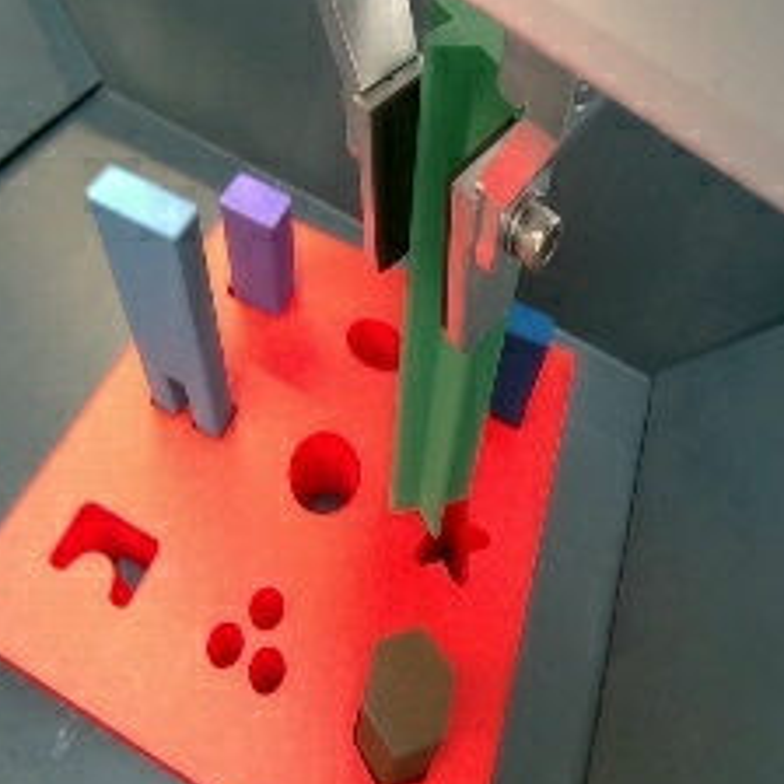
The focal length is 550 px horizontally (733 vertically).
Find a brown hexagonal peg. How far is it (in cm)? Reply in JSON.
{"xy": [404, 722], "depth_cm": 17.8}
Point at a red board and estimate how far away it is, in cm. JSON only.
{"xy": [253, 701], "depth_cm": 22.3}
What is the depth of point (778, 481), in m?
0.282
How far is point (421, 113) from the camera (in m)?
0.141
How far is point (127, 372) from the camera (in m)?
0.287
